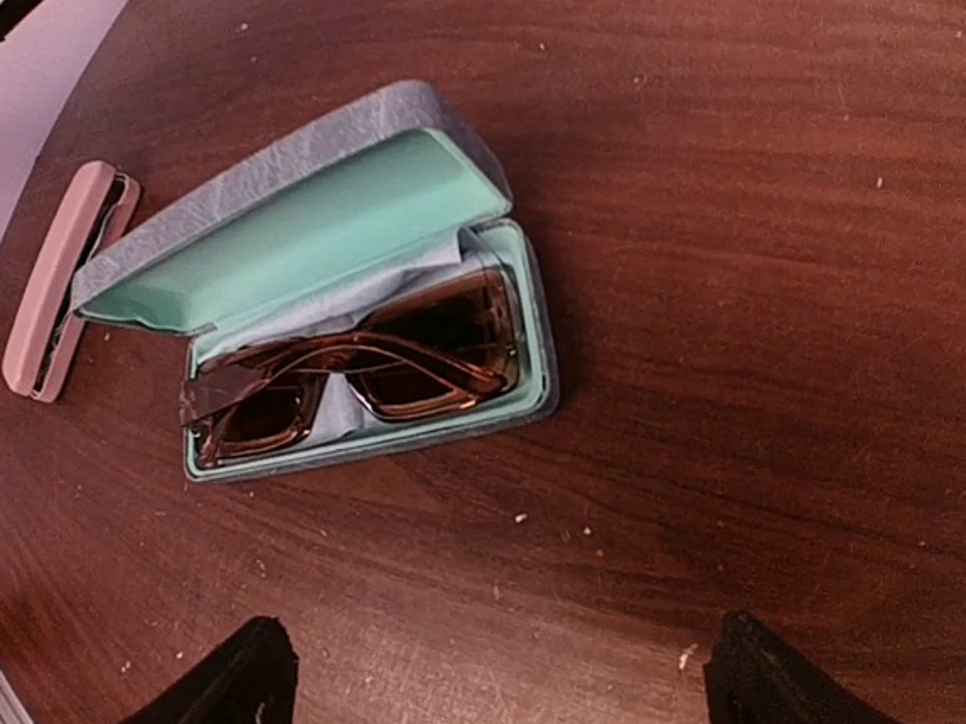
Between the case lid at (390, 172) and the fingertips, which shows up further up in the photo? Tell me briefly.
In the photo, the case lid at (390, 172) appears further up.
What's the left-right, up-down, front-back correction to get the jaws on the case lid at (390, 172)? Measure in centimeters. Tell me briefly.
2.9 cm to the left, 7.0 cm up and 9.1 cm forward.
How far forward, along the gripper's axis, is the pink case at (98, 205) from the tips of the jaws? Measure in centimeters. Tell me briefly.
The pink case at (98, 205) is 25.0 cm ahead.
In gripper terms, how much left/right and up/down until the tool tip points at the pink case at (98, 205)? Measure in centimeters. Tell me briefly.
You'd go 25.6 cm to the left and 4.9 cm up.
